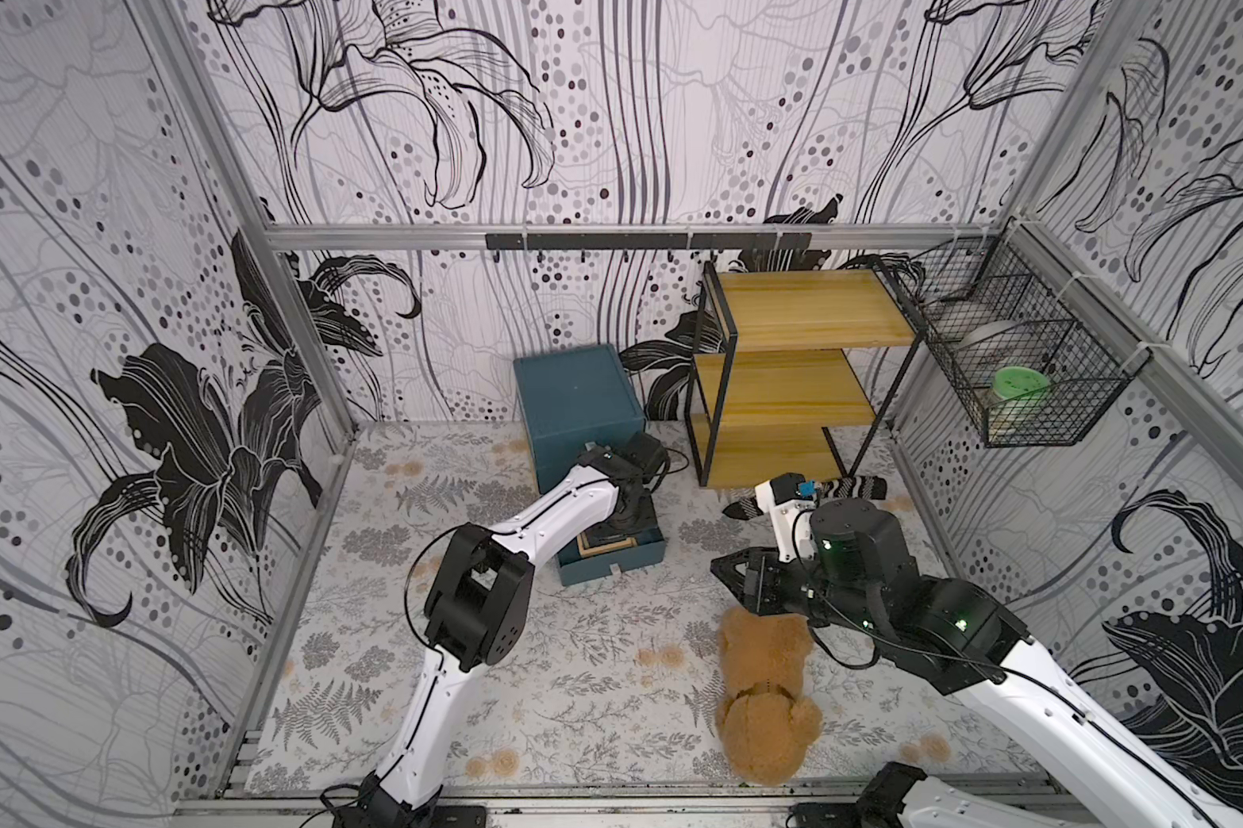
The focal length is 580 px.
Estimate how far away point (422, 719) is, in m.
0.62
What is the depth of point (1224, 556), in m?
0.62
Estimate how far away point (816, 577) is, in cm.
55.9
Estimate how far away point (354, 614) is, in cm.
96.2
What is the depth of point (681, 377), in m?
1.19
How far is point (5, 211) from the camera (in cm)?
53.8
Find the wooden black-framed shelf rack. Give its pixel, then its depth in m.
(761, 401), 1.016 m
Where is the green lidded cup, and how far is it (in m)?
(1011, 382), 0.809 m
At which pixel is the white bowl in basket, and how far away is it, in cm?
(1006, 343), 80.5 cm
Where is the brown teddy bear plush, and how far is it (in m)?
(767, 721), 0.756 m
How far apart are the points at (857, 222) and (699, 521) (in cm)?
56.5
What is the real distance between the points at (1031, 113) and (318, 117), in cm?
100.7
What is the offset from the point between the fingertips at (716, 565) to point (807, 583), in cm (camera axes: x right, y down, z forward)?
6.3, -0.1, -12.3
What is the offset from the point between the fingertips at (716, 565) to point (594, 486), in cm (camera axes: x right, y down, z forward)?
-14.5, -9.3, 0.6
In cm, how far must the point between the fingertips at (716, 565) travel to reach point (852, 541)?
21.8
